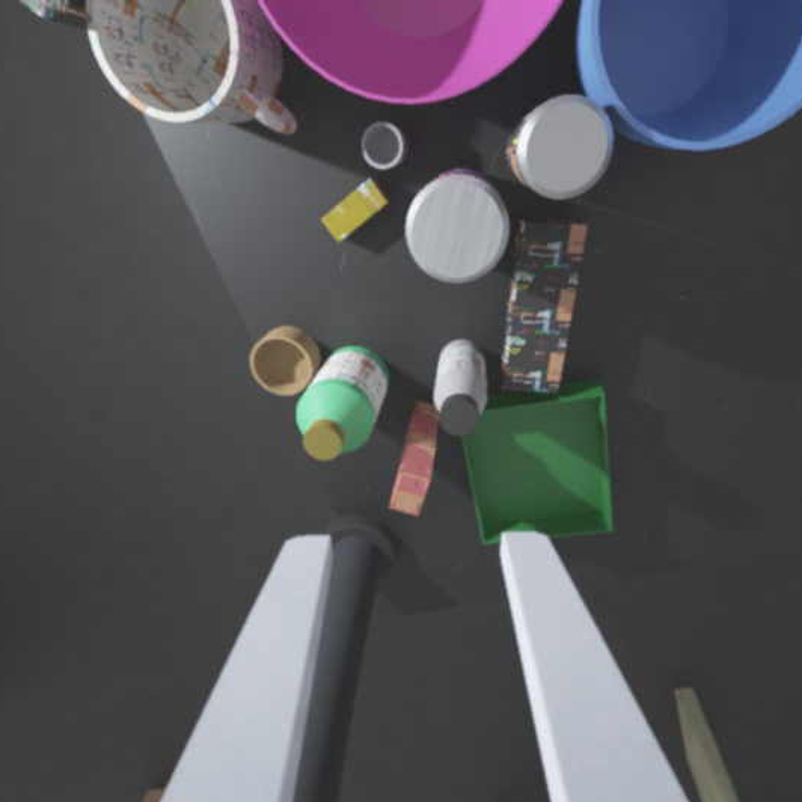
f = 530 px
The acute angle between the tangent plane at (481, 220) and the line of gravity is 90 deg.
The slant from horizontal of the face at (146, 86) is 89 deg.
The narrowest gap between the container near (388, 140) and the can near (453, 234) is 2.9 cm.
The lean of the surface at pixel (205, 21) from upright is 90 deg.
